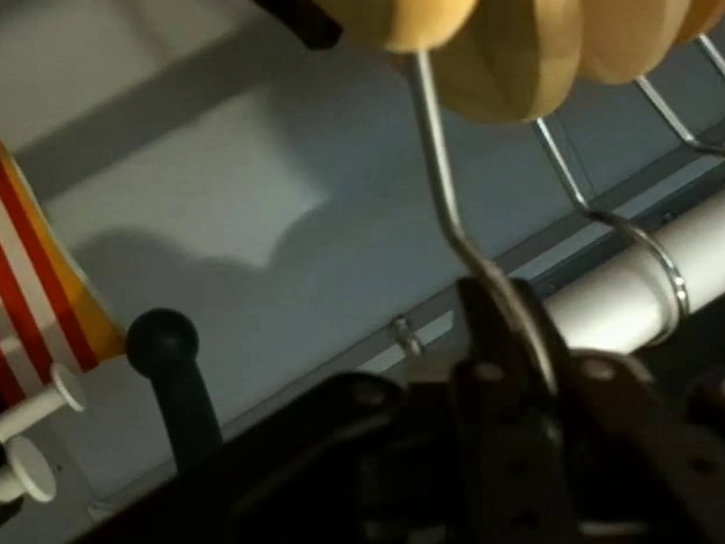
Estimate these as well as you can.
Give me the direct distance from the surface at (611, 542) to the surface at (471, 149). 428 mm
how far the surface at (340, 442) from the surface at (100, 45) 390 mm
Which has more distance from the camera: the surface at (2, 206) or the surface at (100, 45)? the surface at (100, 45)
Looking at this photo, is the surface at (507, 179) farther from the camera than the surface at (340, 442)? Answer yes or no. yes
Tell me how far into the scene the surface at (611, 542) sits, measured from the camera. 95 mm
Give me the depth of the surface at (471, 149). 509 mm
